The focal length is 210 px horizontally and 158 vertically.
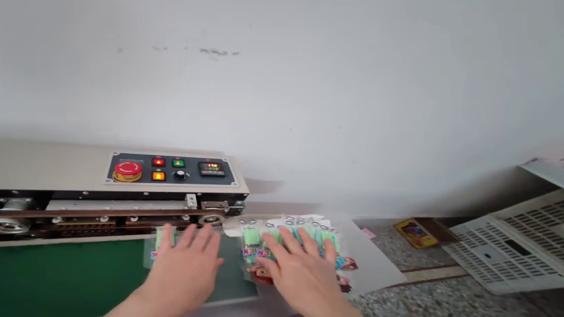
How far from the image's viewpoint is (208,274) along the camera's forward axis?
0.206 metres

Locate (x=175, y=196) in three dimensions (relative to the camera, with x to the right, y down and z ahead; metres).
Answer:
(-0.178, 0.083, 0.325)

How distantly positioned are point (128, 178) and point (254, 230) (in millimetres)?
258

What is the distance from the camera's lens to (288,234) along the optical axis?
0.354 meters

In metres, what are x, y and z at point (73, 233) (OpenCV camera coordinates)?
(-0.335, 0.156, 0.247)

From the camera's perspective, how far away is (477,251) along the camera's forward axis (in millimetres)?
1456

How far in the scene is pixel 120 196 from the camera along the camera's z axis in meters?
0.276

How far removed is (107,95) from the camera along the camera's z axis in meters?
0.428

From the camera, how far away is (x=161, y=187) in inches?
12.04

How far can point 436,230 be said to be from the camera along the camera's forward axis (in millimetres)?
1570

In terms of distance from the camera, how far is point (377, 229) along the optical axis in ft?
4.689

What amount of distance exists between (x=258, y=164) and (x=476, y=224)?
1.345 metres

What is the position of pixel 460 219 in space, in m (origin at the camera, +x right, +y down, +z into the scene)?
(1.049, 0.524, 1.618)

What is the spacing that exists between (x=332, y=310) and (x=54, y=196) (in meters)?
0.429

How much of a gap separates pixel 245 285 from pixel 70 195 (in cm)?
33.7

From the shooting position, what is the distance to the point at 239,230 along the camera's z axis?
0.372 meters
